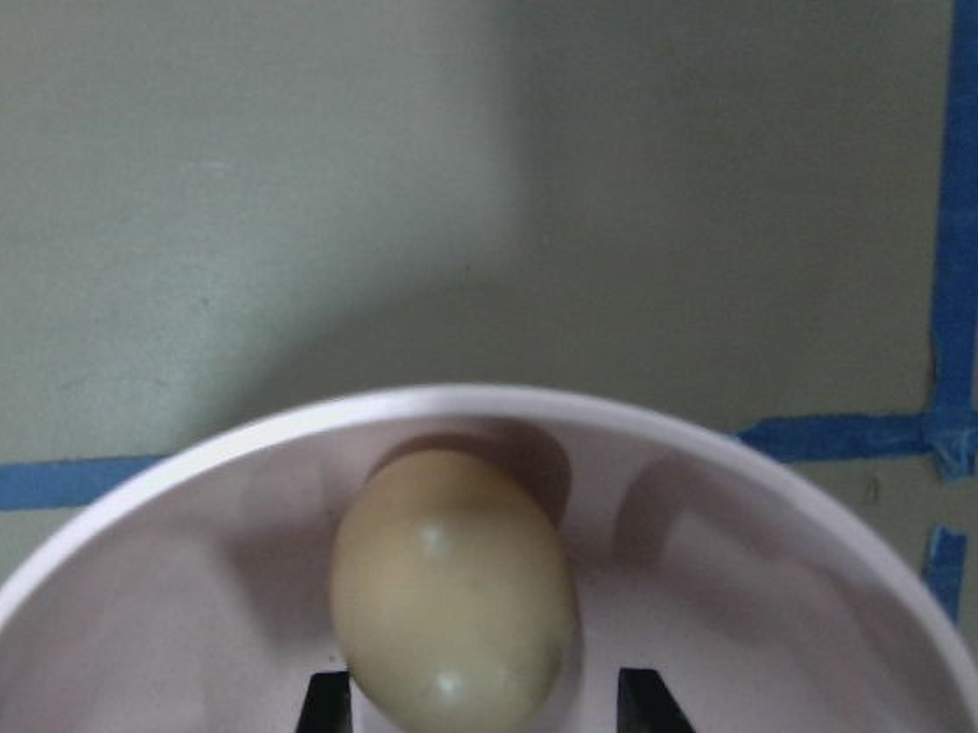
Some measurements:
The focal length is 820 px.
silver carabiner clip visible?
No.
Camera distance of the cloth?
Not in view.
